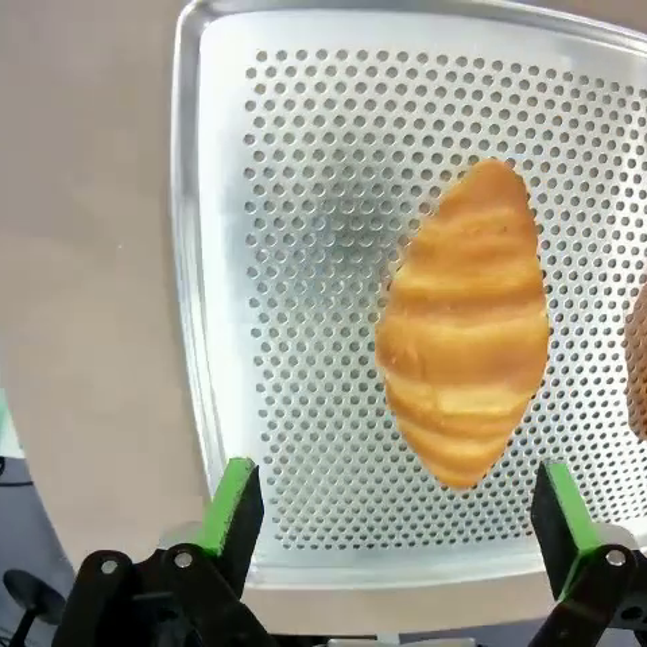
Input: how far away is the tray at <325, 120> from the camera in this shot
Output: 0.184 m
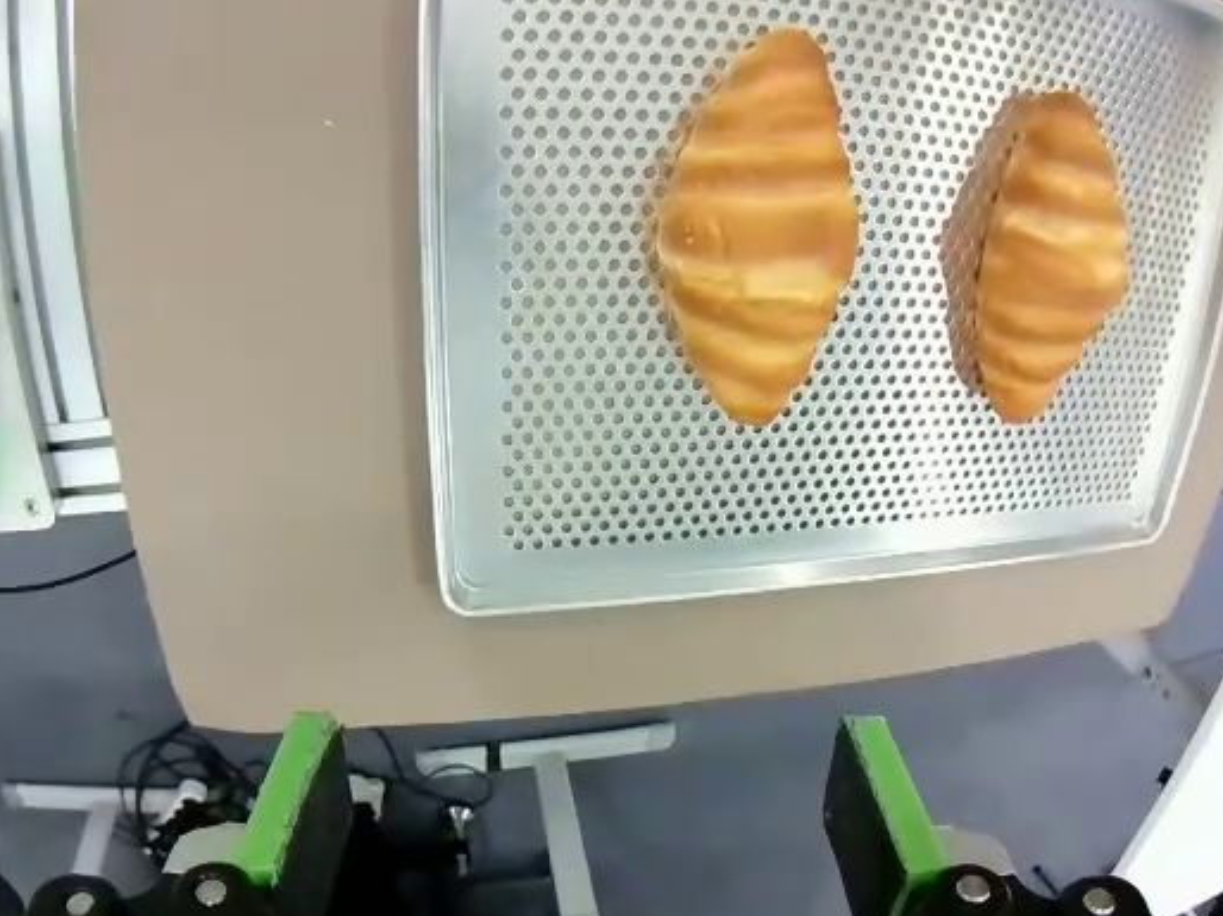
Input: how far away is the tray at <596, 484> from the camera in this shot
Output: 0.358 m
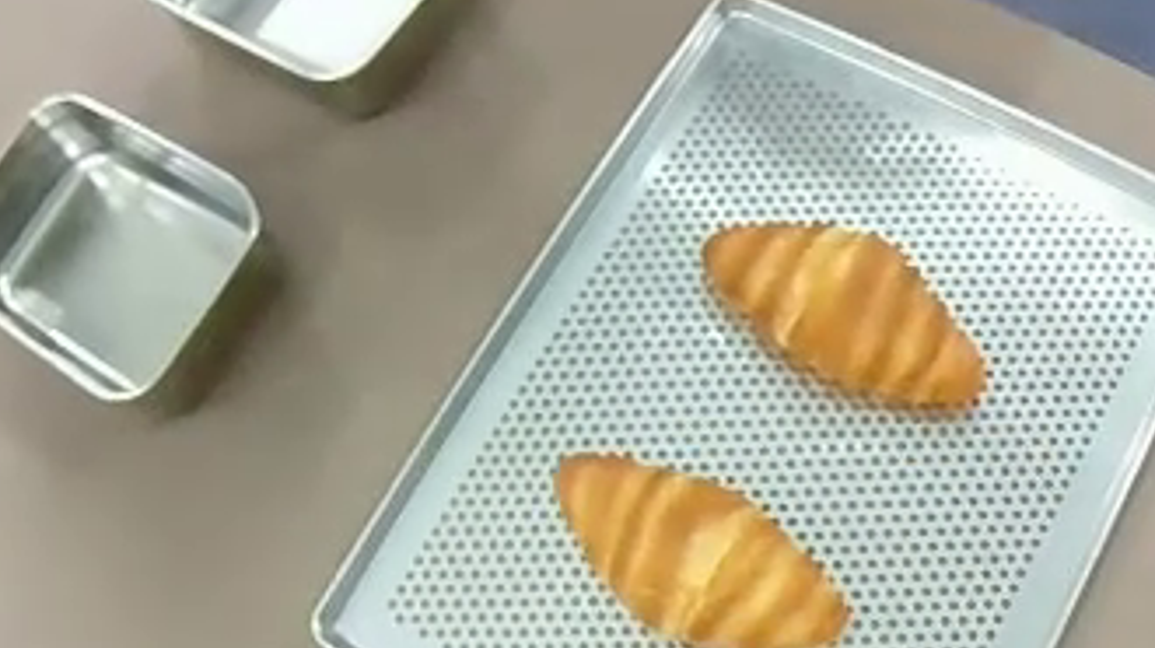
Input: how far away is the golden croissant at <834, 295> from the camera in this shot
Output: 0.568 m
